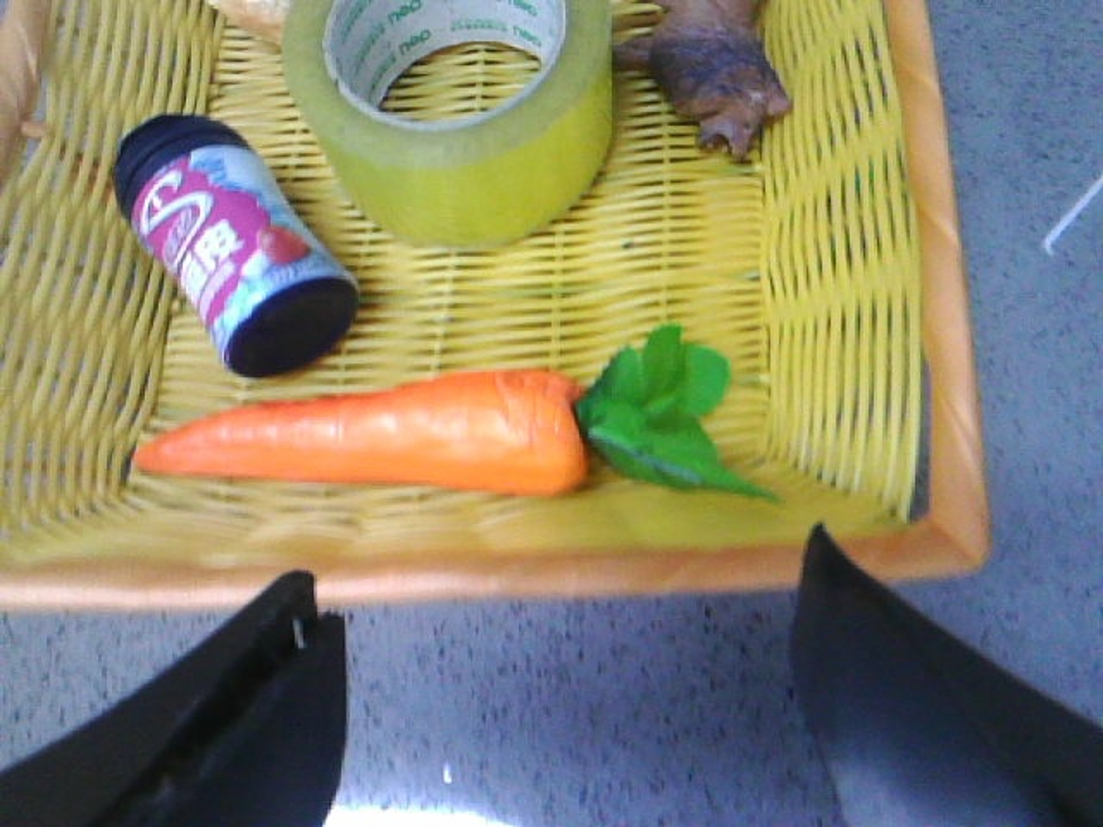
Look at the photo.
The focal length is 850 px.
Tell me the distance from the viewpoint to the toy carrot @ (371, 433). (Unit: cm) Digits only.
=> 25.3
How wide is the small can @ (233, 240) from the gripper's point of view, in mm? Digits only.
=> 43
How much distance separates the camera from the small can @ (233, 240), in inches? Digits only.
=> 10.3
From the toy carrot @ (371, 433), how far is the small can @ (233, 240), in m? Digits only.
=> 0.074
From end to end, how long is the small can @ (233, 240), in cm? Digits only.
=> 9.2
